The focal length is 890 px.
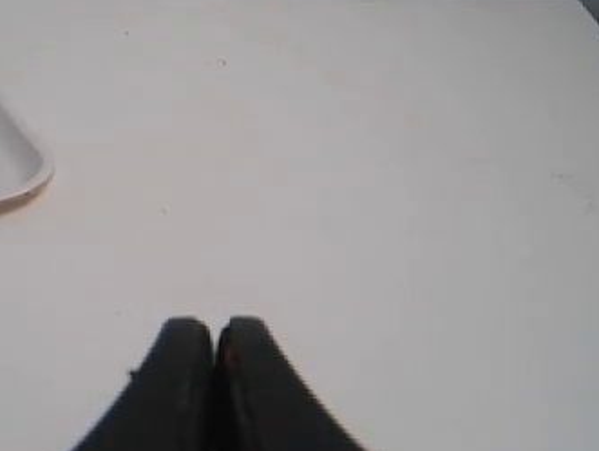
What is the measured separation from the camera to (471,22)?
676 mm

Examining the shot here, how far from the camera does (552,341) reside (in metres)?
0.40

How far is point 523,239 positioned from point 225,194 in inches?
5.86

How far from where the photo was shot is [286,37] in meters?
0.63

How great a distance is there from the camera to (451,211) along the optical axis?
1.539 ft

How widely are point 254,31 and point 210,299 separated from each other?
0.29 metres

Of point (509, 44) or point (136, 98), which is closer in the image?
point (136, 98)

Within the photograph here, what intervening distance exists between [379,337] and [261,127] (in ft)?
0.58

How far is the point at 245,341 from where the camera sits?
0.11 m

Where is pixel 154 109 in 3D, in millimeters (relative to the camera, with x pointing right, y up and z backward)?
(-86, 69, -524)

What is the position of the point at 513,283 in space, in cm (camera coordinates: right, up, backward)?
(9.7, -2.6, -42.7)

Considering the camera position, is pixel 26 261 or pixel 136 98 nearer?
pixel 26 261

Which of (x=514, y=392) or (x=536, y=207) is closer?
(x=514, y=392)

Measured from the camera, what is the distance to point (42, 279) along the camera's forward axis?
0.39m

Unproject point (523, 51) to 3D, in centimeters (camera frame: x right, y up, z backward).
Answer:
(15.5, 12.1, -63.8)

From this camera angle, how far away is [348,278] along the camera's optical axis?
1.366ft

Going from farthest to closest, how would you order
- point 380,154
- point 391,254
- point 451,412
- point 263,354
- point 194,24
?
point 194,24, point 380,154, point 391,254, point 451,412, point 263,354

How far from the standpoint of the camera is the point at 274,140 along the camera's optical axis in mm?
509

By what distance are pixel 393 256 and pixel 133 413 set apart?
1.145 feet

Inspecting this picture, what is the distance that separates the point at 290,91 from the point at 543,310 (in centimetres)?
21.9

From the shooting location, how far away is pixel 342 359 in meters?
0.37

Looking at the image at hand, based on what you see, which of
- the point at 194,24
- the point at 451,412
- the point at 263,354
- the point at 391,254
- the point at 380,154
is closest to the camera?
the point at 263,354
